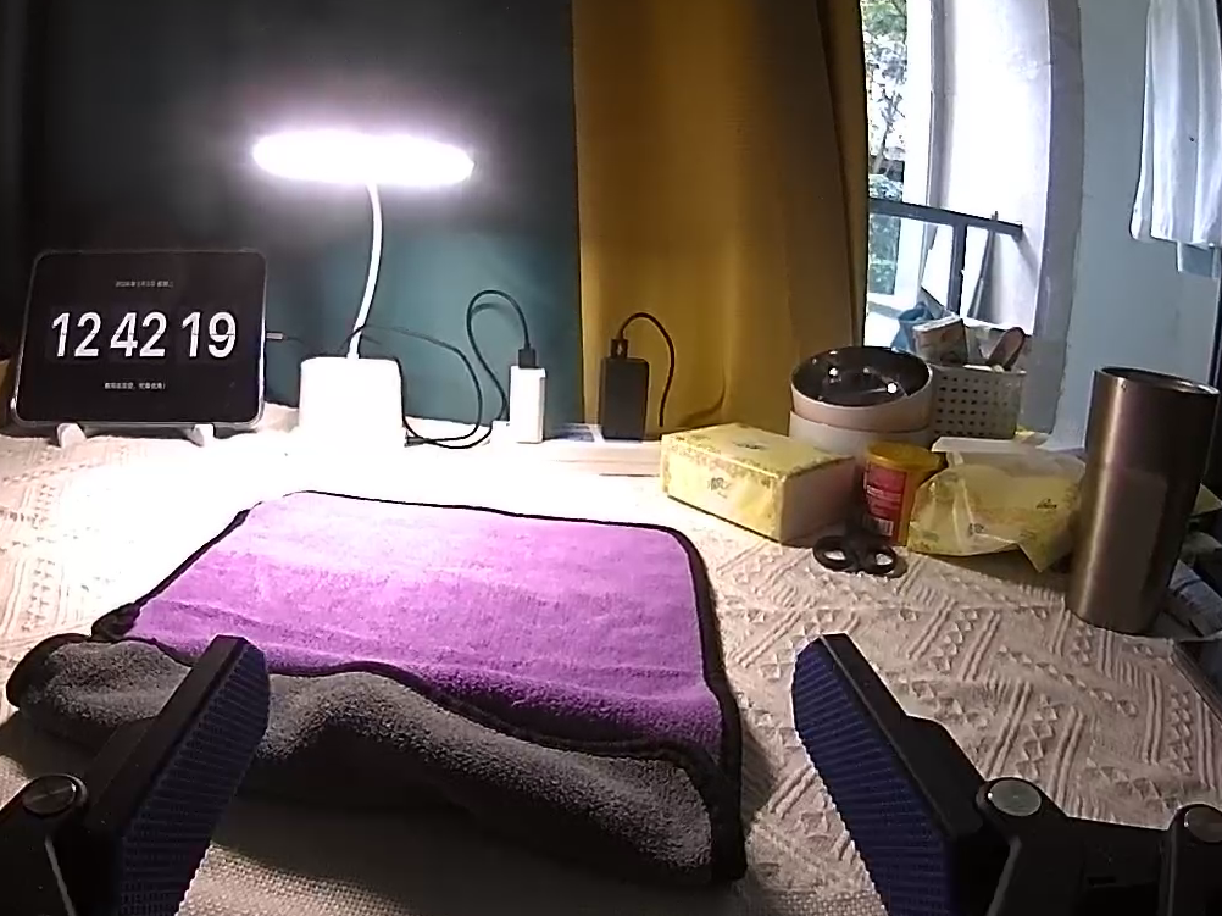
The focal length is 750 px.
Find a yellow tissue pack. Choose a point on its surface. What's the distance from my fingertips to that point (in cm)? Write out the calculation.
Where the fingertips would meet: at (536, 641), depth ≈ 12.9 cm
Yellow tissue pack: at (760, 479), depth ≈ 50.2 cm
Forward = object depth − fingertip depth = 50.2 − 12.9 = 37.3 cm
Right of the fingertips ≈ 15.8 cm
Down from the fingertips ≈ -0.5 cm
Distance = √(forward² + right² + down²) = √(37.3² + 15.8² + (-0.5)²) = 40.5 cm
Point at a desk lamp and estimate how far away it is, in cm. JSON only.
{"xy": [346, 398], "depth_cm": 66.1}
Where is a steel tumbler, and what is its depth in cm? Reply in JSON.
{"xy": [1146, 420], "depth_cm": 32.1}
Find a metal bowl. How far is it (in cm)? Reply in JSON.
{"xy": [855, 387], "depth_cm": 59.7}
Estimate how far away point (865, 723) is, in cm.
8.5
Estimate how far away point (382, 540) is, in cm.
47.3
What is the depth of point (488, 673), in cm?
29.8
